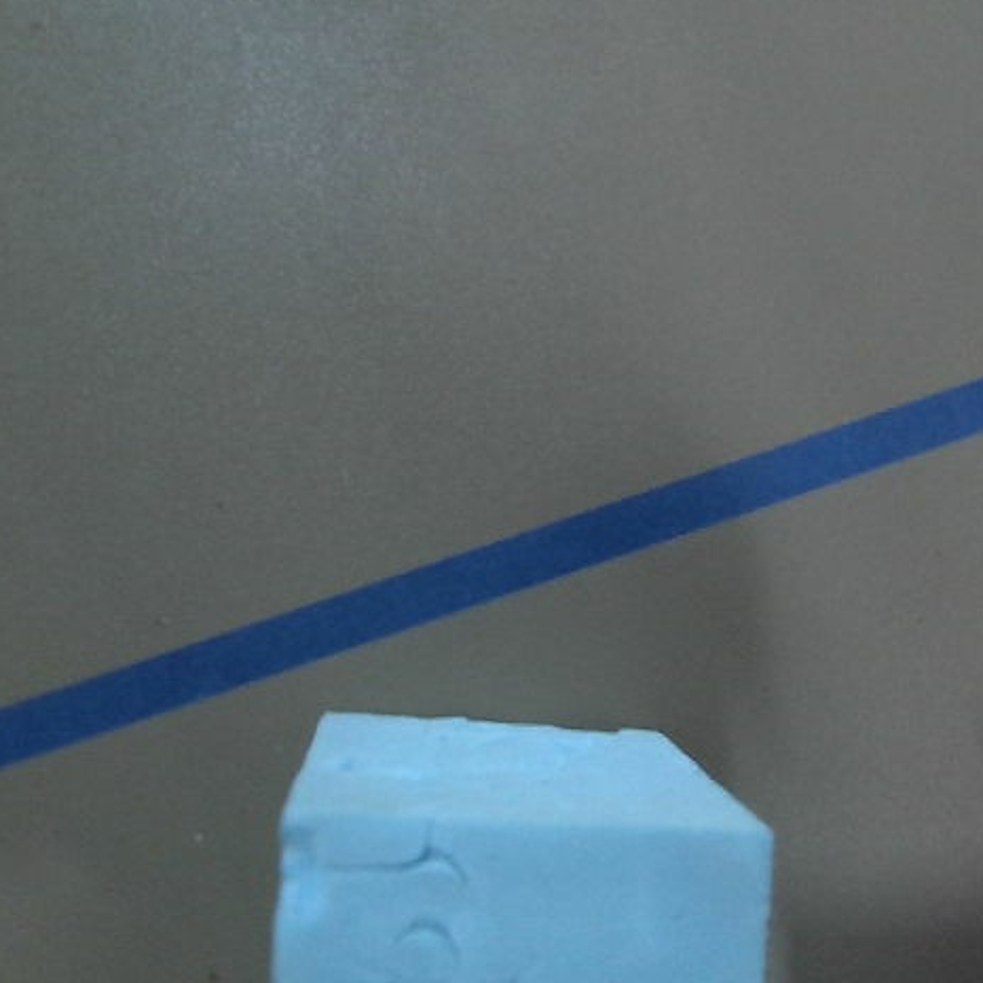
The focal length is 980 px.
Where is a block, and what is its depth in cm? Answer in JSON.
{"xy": [459, 850], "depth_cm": 11.2}
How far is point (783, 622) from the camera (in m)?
0.178
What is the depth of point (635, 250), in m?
0.178
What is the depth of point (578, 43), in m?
0.179
